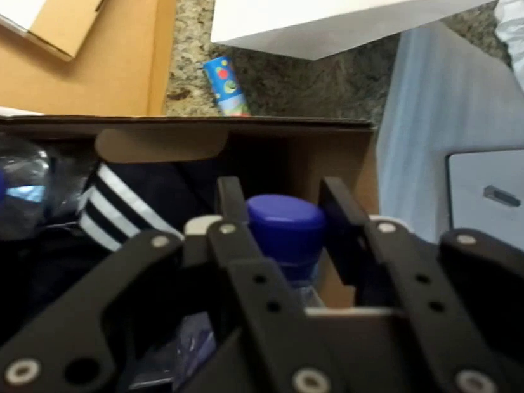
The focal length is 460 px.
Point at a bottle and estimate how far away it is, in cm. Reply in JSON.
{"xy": [6, 184], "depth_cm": 23.3}
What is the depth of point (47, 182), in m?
0.281
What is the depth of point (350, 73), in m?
0.545
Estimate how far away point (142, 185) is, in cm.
37.0
